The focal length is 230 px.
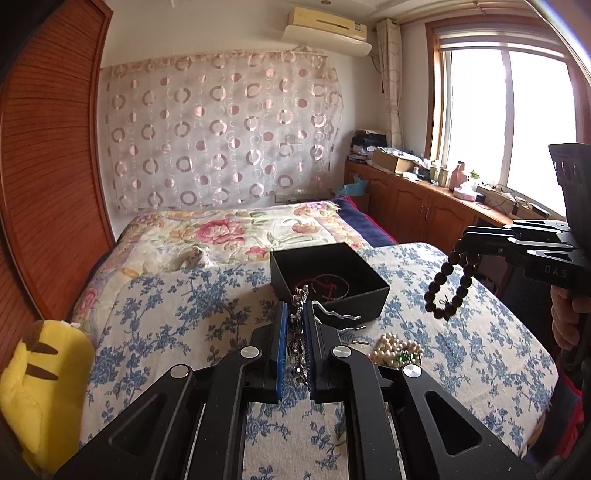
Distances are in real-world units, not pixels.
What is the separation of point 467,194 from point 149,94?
8.474 feet

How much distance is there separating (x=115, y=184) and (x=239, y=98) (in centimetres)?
138.3

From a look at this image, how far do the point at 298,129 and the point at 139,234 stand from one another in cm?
163.9

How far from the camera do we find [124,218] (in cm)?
173.0

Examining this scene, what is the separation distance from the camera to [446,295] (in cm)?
33.5

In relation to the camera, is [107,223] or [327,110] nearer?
[107,223]

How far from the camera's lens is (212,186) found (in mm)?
1937

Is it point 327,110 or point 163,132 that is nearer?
point 163,132

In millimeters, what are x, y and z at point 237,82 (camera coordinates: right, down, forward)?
(-502, -1473, 1535)

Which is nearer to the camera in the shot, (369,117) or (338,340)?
(338,340)

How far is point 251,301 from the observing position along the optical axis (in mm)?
321

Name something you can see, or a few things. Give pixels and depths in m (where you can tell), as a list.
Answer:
- pearls (395,351): 0.231 m
- brown bead bracelet (449,281)
- black box (329,275): 0.361 m
- bed (185,314): 0.286 m

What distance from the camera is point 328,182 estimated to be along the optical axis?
222.7 centimetres

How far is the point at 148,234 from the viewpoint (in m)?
1.017

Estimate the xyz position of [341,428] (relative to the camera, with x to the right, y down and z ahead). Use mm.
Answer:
(44, 169, 166)

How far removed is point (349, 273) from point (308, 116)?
6.577 ft

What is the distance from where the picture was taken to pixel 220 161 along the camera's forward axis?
1.855 metres

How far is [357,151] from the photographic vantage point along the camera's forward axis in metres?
2.105
